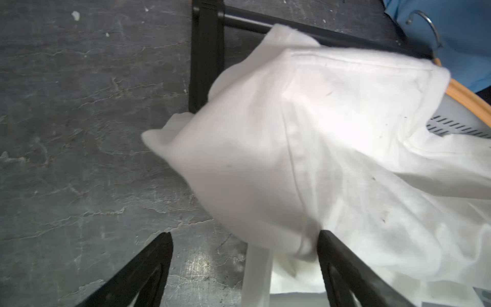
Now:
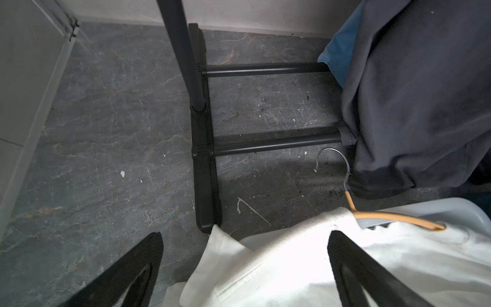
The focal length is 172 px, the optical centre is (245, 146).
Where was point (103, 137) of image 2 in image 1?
out of view
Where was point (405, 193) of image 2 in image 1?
hidden
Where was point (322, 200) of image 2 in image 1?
hidden
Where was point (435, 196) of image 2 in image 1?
hidden
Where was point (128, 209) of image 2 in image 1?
[84, 69]
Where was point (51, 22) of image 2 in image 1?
out of view
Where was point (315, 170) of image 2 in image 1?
hidden
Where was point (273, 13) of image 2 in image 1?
out of view
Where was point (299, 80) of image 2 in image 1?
out of view
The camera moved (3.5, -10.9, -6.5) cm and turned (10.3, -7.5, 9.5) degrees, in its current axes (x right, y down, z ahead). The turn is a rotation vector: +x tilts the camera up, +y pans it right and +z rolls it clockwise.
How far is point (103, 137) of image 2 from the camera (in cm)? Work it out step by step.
In image 1: out of view, so can't triangulate
Depth: about 30.9 cm
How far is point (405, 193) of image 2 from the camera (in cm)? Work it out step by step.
In image 1: hidden, so can't triangulate
Depth: about 33.4 cm
